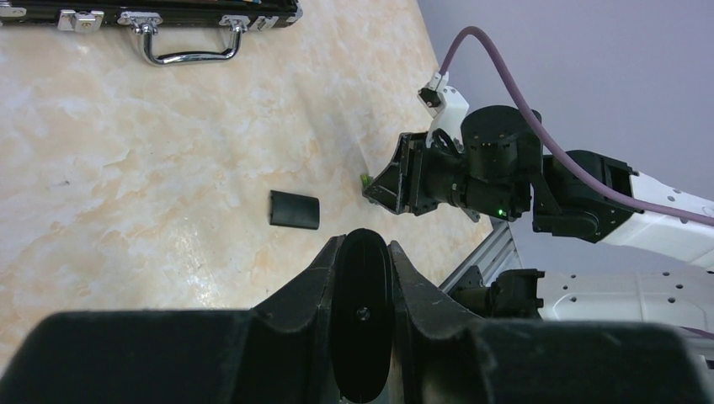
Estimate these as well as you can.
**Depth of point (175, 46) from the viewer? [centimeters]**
35.6 centimeters.

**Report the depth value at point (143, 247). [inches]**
11.9 inches.

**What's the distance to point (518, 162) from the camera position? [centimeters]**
33.7 centimeters.

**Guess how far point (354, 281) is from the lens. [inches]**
4.0 inches.

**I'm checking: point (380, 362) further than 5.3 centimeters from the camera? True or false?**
True.

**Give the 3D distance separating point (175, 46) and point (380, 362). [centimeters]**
37.7 centimeters.

